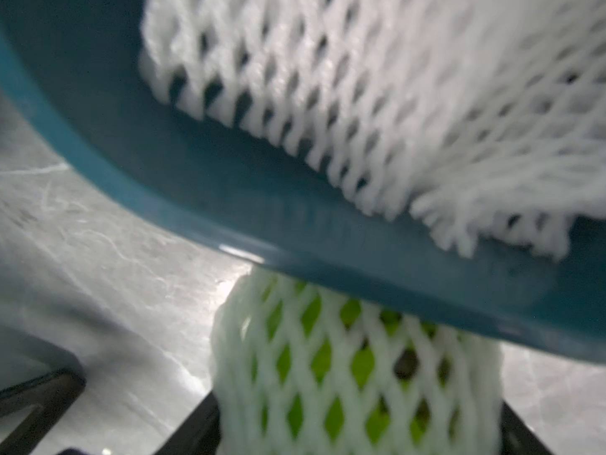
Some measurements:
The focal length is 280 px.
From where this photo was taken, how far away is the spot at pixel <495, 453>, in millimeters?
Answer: 59 millimeters or so.
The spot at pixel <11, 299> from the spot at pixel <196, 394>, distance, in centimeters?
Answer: I'd say 9.6 centimeters.
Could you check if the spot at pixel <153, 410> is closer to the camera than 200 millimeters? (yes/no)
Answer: Yes.
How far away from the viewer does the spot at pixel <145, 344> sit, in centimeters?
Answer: 15.0 centimeters, roughly.
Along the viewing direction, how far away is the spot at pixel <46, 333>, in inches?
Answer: Depth: 6.2 inches.
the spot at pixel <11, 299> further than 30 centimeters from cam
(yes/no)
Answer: No.
